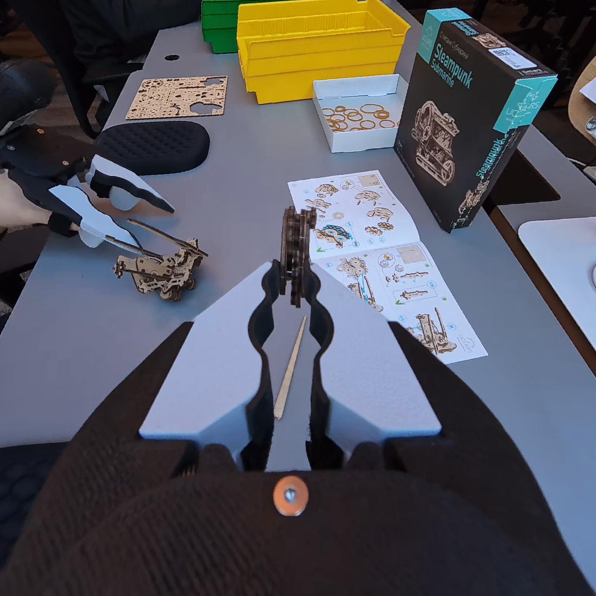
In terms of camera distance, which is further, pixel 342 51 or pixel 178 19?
pixel 178 19

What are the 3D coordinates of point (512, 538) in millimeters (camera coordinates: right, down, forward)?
(35, 39, 50)

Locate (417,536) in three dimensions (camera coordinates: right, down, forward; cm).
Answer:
(1.8, 3.6, 4.7)

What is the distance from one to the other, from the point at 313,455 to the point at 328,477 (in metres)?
0.219

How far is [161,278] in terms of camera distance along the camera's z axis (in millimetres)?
303

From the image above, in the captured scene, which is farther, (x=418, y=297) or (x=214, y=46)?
(x=214, y=46)

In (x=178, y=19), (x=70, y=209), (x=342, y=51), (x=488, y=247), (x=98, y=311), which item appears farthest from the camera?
(x=178, y=19)

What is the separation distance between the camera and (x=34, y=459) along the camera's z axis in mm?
235

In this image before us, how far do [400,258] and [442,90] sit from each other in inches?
7.65

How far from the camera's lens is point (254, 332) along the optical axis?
93mm

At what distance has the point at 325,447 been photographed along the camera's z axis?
0.253 metres

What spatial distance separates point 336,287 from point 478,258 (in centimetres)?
32.1

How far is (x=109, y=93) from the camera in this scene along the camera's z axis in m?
1.026

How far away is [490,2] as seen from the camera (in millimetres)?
2836

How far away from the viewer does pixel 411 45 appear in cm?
72.7

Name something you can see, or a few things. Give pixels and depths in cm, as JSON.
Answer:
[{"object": "punched parts sheet", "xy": [179, 98], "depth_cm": 58.0}, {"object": "model", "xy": [159, 271], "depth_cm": 30.2}, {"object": "open instruction booklet", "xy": [375, 251], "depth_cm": 36.2}, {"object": "kit box", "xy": [472, 117], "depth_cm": 29.4}, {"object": "thin pointed wooden stick", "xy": [290, 367], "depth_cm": 28.7}]

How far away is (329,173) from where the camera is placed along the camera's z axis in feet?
1.472

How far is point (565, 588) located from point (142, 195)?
440 millimetres
